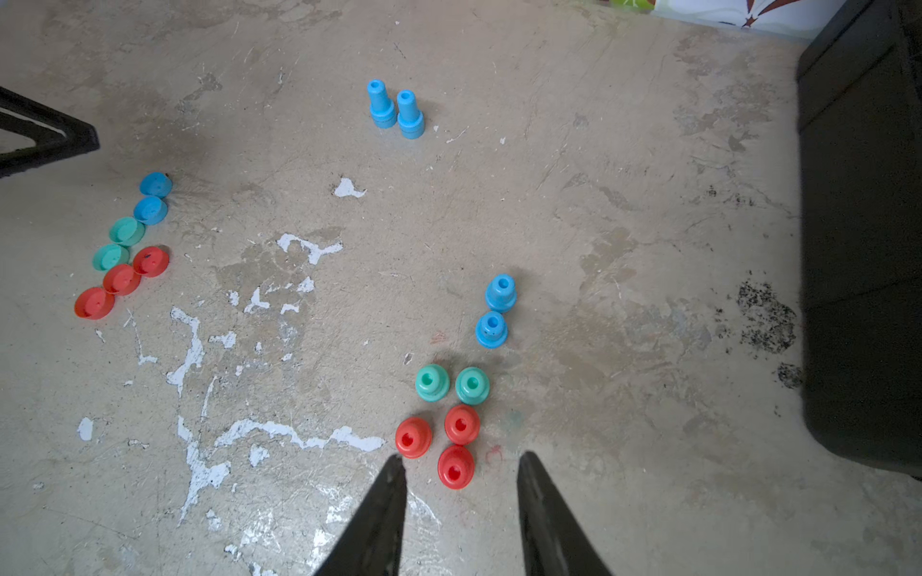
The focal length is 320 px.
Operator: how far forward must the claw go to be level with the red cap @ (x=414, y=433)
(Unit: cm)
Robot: Around 8.8cm forward.
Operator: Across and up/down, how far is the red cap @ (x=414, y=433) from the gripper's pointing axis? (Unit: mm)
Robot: Shift 30mm to the left and 88mm down.
